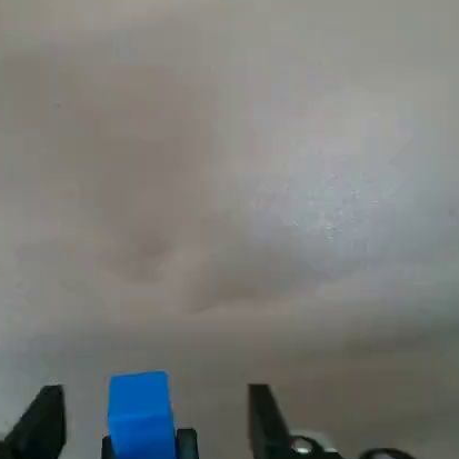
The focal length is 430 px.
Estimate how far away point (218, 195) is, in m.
0.177
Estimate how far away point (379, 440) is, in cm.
24.5
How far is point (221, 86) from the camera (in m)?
0.158
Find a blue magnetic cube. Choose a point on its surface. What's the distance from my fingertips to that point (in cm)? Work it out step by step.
Where the fingertips would meet: at (160, 396), depth ≈ 15.6 cm
Blue magnetic cube: at (141, 423), depth ≈ 12.4 cm
Ahead = object depth - fingertip depth = 12.4 - 15.6 = -3.2 cm
Right of the fingertips ≈ -0.4 cm
Down from the fingertips ≈ -0.3 cm
Distance = √(ahead² + right² + down²) = √((-3.2)² + (-0.4)² + (-0.3)²) = 3.2 cm
